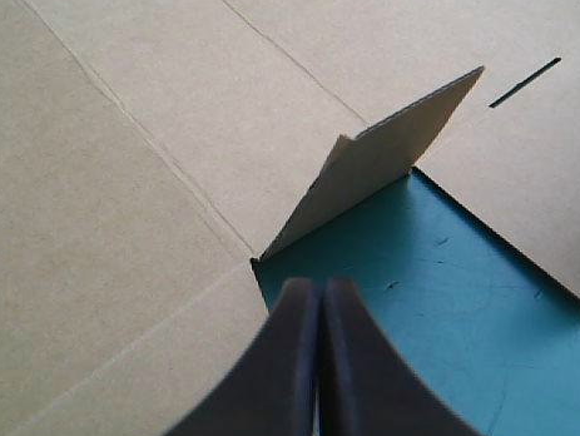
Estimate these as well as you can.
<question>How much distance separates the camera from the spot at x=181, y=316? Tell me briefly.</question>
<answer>Around 26.3 centimeters.</answer>
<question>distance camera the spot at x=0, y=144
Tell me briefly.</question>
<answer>Maybe 31.1 centimeters.</answer>
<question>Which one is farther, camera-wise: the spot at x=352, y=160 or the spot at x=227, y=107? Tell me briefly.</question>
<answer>Probably the spot at x=227, y=107.</answer>
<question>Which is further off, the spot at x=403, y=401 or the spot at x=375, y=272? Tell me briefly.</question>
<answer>It would be the spot at x=375, y=272.</answer>
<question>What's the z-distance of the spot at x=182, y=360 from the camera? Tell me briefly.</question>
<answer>Looks like 25.3 centimeters.</answer>
